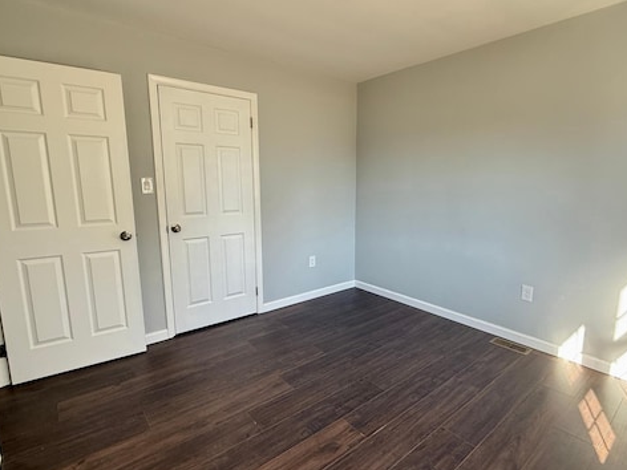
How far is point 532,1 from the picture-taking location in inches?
78.5

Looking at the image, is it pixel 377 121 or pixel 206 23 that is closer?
pixel 206 23

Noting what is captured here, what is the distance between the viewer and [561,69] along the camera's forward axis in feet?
7.36

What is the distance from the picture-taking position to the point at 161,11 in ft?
7.74

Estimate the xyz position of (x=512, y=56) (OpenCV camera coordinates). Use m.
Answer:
(1.57, -1.40, 2.50)

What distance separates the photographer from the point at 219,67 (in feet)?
9.80

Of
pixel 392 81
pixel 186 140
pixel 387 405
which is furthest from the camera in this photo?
pixel 392 81

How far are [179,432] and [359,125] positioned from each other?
337 cm

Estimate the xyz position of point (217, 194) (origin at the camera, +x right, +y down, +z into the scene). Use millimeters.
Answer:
(-838, -361, 3099)

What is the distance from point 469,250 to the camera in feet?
9.70

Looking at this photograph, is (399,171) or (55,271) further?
(399,171)

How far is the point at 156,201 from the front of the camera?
2827 millimetres

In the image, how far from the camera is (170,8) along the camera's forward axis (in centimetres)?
232

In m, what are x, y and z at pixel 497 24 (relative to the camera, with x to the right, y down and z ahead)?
(1.33, -1.52, 2.31)

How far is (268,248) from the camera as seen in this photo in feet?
11.5

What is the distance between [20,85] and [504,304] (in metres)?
3.77

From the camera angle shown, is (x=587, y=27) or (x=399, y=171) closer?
(x=587, y=27)

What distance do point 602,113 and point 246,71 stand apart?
282cm

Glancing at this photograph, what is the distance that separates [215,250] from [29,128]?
58.5 inches

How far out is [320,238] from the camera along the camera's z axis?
152 inches

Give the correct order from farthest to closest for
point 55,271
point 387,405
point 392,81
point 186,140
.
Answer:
1. point 392,81
2. point 186,140
3. point 55,271
4. point 387,405

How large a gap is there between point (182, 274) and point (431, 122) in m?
2.67

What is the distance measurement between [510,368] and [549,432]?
0.64 metres
